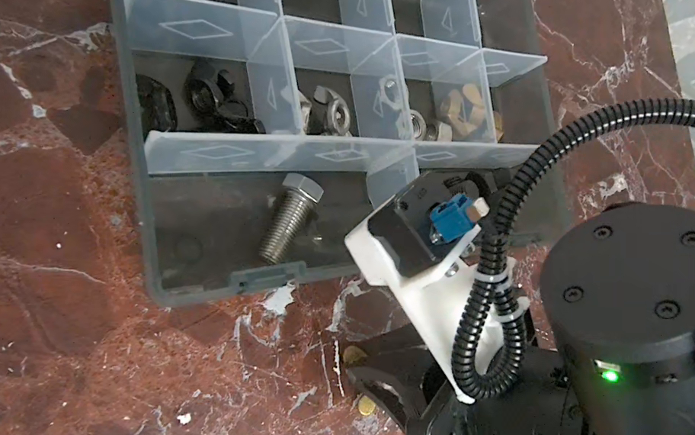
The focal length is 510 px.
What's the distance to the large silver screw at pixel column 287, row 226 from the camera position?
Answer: About 0.303 m
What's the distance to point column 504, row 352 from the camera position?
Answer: About 0.219 m
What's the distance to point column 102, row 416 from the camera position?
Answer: About 0.258 m
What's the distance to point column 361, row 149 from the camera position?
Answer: About 0.298 m
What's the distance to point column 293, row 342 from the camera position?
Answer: About 0.310 m
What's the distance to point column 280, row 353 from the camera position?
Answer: About 0.305 m
